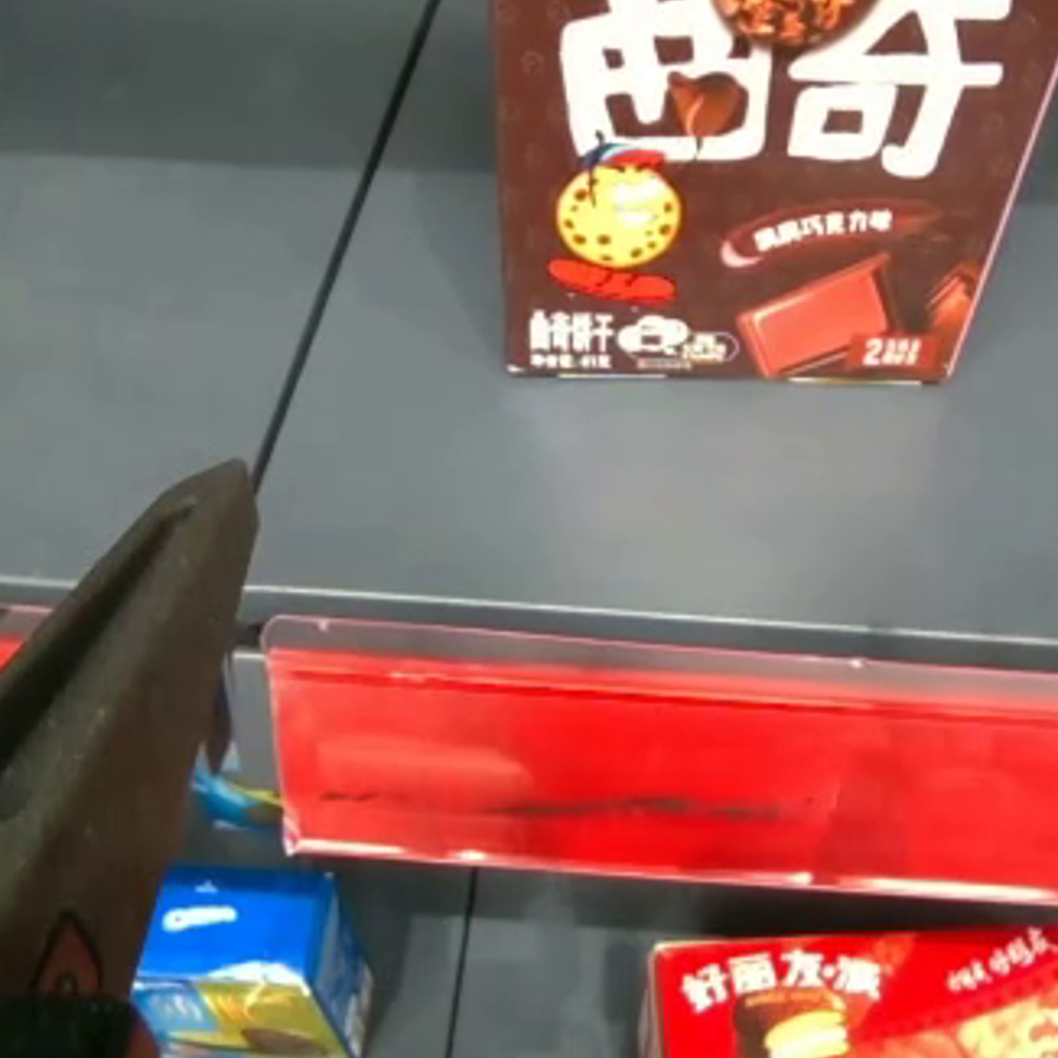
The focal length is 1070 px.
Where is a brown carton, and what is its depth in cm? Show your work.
Pixel: (779, 144)
Endpoints: (499, 167), (1023, 167)
Size in pixels = 1023 - 499 = 524 px
Real size ~ 9.1 cm
Distance = focal length * real size / size in pixels = 1070 * 9.1 / 524 = 18.6 cm
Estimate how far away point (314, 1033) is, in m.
0.56
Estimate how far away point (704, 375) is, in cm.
22.2
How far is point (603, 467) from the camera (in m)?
0.21
